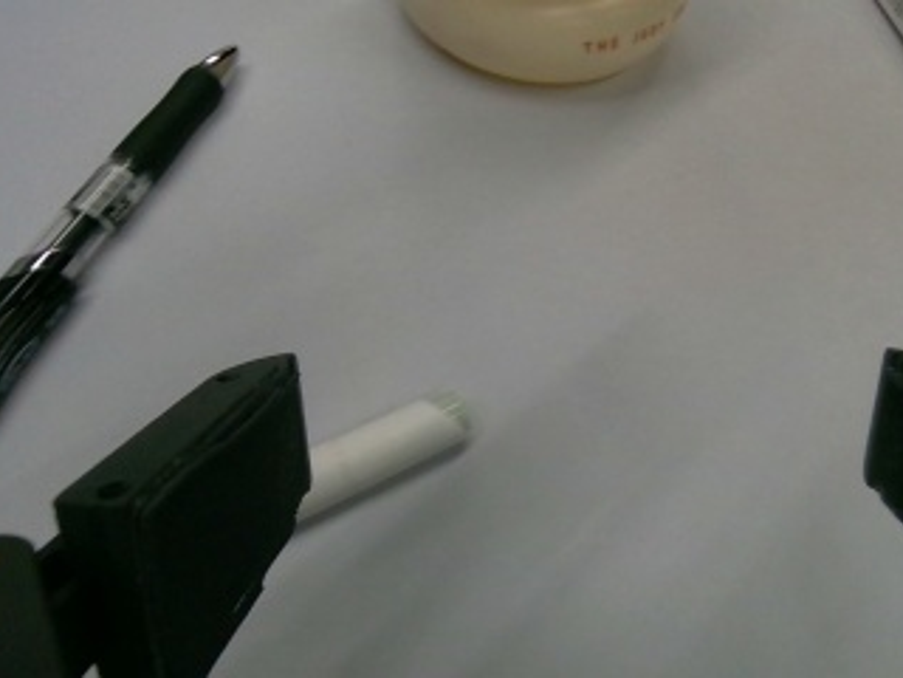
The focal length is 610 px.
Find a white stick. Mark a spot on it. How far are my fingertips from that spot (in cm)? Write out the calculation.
Where the fingertips would meet: at (575, 379), depth ≈ 11.4 cm
White stick: at (424, 430), depth ≈ 13.7 cm
Ahead = object depth - fingertip depth = 13.7 - 11.4 = 2.3 cm
Right of the fingertips ≈ -3.2 cm
Down from the fingertips ≈ 1.3 cm
Distance = sqrt(ahead^2 + right^2 + down^2) = sqrt(2.3^2 + (-3.2)^2 + 1.3^2) = 4.1 cm
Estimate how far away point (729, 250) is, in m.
0.183
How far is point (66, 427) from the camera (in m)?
0.137
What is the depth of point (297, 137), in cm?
18.5
